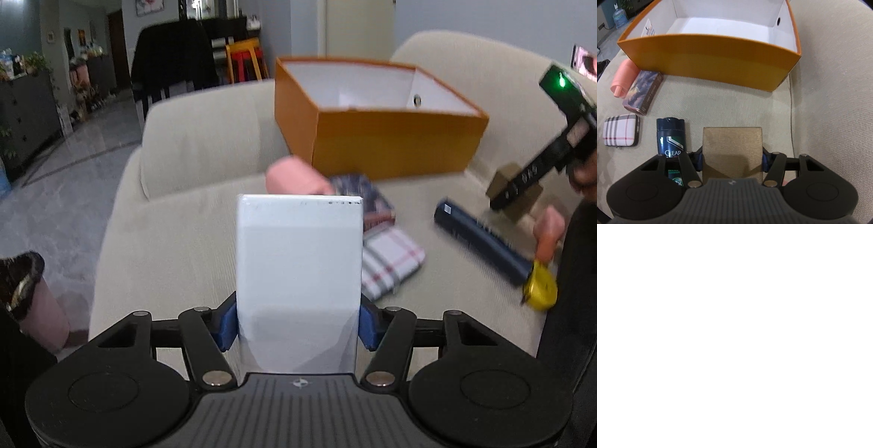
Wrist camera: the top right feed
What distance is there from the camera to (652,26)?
0.20 m

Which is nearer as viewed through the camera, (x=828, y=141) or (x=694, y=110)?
(x=828, y=141)

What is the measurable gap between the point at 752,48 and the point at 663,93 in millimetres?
183

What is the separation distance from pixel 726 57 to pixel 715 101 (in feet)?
0.27

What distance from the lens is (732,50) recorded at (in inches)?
5.99

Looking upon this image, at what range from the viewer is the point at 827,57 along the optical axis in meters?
0.17

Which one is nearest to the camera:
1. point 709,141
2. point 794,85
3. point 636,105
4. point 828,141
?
point 709,141

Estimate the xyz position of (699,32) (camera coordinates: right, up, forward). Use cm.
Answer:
(-8.4, 21.2, 27.2)

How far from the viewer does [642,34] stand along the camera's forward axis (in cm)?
18.8

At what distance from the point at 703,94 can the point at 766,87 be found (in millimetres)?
115

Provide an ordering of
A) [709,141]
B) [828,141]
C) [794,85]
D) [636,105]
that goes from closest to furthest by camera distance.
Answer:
1. [709,141]
2. [828,141]
3. [636,105]
4. [794,85]

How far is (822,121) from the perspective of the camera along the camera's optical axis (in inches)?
6.66

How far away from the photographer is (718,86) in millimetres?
237

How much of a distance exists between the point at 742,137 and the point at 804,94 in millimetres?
182

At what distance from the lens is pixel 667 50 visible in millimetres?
162

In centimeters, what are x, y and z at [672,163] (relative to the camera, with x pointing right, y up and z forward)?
(-4.1, -3.2, 7.7)

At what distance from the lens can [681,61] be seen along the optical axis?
0.19m

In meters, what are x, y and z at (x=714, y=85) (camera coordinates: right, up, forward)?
(-0.035, 0.059, 0.237)

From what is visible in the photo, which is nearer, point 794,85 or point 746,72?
point 746,72

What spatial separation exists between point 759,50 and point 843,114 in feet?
0.48

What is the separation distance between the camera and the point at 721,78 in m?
0.23

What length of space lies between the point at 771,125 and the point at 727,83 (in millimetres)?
112

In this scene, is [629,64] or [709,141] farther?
[629,64]
